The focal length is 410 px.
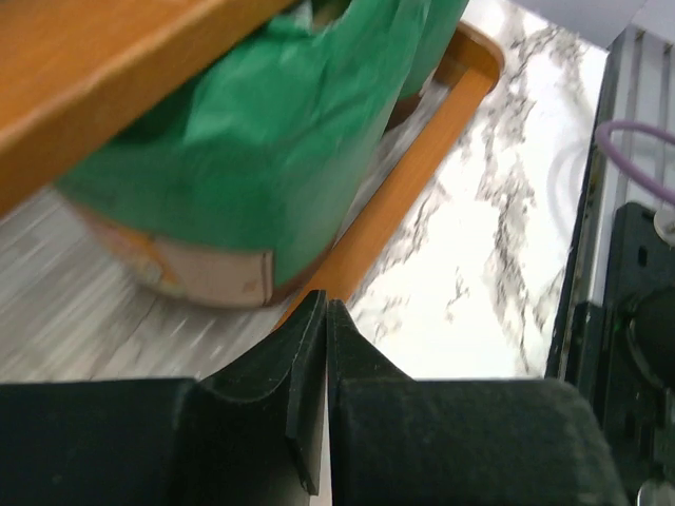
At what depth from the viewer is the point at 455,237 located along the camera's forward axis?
0.247 meters

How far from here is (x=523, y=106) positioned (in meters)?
0.310

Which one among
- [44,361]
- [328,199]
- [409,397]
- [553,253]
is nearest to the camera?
[409,397]

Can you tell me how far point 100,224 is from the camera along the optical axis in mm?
102

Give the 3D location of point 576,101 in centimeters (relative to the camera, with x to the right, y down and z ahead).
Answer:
(18.9, -12.5, 32.7)

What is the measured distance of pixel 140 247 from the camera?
0.111 m

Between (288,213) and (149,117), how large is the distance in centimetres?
4.3

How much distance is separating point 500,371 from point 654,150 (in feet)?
0.803

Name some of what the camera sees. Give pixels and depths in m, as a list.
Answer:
- green-wrapped roll (285, 137): 0.076 m

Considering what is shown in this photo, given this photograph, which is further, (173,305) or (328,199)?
(173,305)

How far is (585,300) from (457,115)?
13.9 centimetres

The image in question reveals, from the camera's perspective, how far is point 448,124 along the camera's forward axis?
252mm

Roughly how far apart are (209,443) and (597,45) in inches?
19.28

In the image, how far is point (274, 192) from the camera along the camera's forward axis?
89 millimetres

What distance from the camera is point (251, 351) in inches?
3.75

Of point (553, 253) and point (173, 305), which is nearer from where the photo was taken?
point (173, 305)

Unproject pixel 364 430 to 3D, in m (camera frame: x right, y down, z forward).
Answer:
(0.002, 0.013, 0.031)

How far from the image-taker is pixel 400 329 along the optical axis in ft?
0.706
